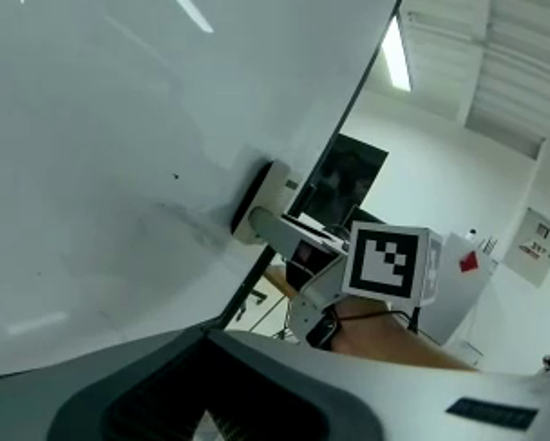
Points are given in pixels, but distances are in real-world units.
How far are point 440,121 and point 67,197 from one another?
370.4 cm

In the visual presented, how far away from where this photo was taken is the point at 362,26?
0.39m

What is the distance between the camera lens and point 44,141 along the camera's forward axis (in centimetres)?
12.0

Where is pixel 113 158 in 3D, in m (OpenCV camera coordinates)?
(-0.114, -0.043, 0.168)

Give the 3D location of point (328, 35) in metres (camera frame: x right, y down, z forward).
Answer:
(0.079, -0.235, 0.313)

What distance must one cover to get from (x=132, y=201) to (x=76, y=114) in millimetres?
91

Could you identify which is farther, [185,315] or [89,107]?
[185,315]

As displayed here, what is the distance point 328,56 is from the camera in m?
0.34

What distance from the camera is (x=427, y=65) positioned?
2.44m

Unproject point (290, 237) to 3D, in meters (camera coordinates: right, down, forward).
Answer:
(0.017, 0.019, 0.310)

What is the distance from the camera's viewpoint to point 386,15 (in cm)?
45.1

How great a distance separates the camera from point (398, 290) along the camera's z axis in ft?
0.79

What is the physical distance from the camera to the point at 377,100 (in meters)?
3.30

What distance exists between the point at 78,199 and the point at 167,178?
8.0 cm

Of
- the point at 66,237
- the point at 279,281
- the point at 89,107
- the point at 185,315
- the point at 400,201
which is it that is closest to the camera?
the point at 89,107

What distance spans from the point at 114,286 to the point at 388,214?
9.926ft

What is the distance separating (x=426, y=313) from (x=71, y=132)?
111.57 inches

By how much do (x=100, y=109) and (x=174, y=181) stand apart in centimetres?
10.2

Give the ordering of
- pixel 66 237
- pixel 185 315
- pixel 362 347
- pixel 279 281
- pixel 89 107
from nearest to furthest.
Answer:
pixel 89 107, pixel 66 237, pixel 362 347, pixel 185 315, pixel 279 281

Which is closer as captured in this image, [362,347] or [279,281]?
[362,347]

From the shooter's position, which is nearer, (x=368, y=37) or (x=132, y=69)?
(x=132, y=69)

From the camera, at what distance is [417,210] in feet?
9.36

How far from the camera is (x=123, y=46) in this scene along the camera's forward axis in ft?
0.42
